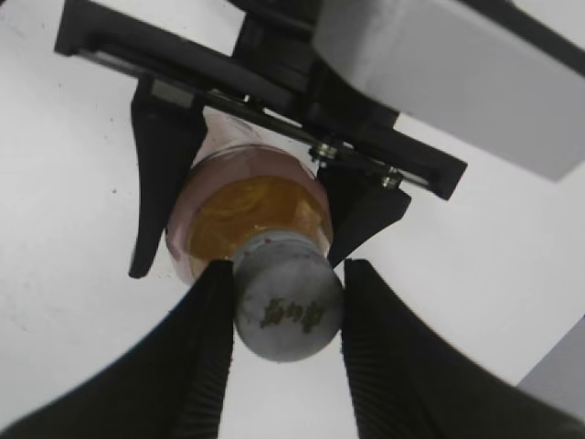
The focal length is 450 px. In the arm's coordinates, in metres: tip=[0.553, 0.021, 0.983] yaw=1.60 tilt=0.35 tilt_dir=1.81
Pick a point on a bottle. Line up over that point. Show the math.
Bottle: pixel (252, 208)
Spot straight below the gripper: (290, 296)
Error right in the picture ≈ -0.003 m
Error up in the picture ≈ 0.017 m
Picture right, in the arm's axes = (cos(yaw), sin(yaw)) = (cos(1.60), sin(1.60)) = (-0.029, 1.000)
Picture up, in the arm's axes = (-sin(yaw), cos(yaw)) = (-1.000, -0.029)
Move = error right · picture right + error up · picture up = -0.003 · (-0.029, 1.000) + 0.017 · (-1.000, -0.029) = (-0.017, -0.003) m
New position = tip + move = (0.553, 0.021) + (-0.017, -0.003) = (0.536, 0.018) m
Length of the move = √((-0.017)² + (-0.003)²) = 0.017 m
Already lined up (within 0.02 m)? 0.017 < 0.02, so yes
